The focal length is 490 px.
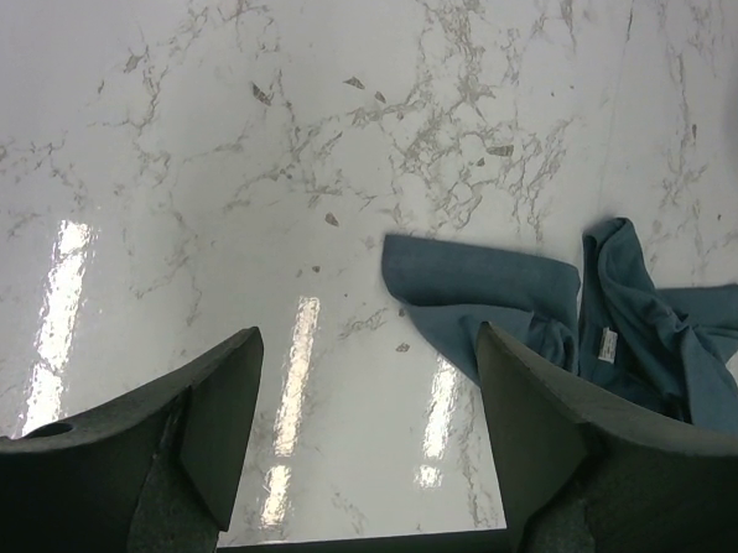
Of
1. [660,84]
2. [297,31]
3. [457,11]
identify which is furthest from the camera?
[660,84]

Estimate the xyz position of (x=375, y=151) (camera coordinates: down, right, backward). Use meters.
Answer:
(-0.085, 0.005, -0.328)

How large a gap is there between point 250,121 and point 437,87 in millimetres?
137

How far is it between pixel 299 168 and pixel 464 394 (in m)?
0.208

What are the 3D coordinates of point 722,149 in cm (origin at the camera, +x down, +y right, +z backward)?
(-12.9, 35.9, -48.4)

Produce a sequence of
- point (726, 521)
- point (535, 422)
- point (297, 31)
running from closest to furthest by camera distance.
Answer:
point (726, 521) → point (535, 422) → point (297, 31)

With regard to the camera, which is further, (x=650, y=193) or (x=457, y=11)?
(x=650, y=193)

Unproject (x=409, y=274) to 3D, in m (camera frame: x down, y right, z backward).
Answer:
(-0.002, 0.028, -0.341)

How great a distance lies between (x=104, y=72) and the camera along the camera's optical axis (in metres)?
0.260

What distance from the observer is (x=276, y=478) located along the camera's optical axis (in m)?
0.315

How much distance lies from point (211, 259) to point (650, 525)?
0.876ft

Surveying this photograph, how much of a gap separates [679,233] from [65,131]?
1.669 ft

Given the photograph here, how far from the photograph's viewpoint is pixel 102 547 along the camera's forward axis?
0.218ft

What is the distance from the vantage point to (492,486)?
39.1 cm

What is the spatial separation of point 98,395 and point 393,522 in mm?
221

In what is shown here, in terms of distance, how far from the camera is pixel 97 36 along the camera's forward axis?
0.257 meters

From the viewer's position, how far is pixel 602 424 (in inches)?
2.93

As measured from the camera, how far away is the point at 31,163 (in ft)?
0.817

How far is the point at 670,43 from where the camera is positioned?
442mm

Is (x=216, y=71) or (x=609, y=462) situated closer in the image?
(x=609, y=462)

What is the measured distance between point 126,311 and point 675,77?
1.652ft

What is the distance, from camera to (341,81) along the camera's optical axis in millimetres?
315

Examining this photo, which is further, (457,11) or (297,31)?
(457,11)
